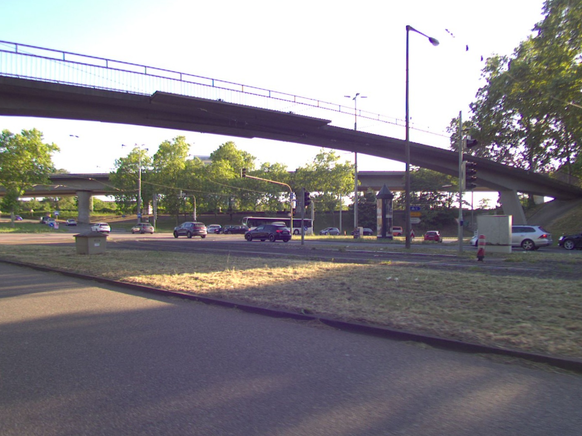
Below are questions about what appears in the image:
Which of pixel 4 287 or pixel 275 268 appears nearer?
pixel 4 287

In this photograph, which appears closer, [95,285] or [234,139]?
[95,285]

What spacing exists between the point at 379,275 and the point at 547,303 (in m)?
4.29

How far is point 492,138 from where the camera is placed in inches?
1705

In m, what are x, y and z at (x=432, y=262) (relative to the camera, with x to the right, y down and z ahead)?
(5.01, 1.54, 14.64)

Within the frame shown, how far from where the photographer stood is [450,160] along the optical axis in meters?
28.7

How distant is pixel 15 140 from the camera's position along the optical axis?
64.8 meters

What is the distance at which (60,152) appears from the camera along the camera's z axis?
238 feet

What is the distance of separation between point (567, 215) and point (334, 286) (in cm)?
3808

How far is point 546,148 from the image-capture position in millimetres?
53110

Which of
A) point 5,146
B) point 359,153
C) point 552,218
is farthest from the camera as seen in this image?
point 5,146

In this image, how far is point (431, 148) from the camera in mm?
27083

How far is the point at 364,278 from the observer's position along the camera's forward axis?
9859 millimetres

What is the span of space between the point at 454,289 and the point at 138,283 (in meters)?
6.77

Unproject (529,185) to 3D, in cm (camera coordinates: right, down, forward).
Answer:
(2084, -275, 3605)

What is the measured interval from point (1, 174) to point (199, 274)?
74498mm

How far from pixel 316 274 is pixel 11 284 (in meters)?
7.79

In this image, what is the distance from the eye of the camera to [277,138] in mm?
22163

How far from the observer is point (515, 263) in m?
14.7

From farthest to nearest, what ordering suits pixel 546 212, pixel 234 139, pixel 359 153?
pixel 546 212
pixel 359 153
pixel 234 139

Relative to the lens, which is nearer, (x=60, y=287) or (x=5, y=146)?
(x=60, y=287)

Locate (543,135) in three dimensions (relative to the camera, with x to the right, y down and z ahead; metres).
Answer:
(27.01, -8.56, 44.14)

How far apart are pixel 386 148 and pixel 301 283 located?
18397mm
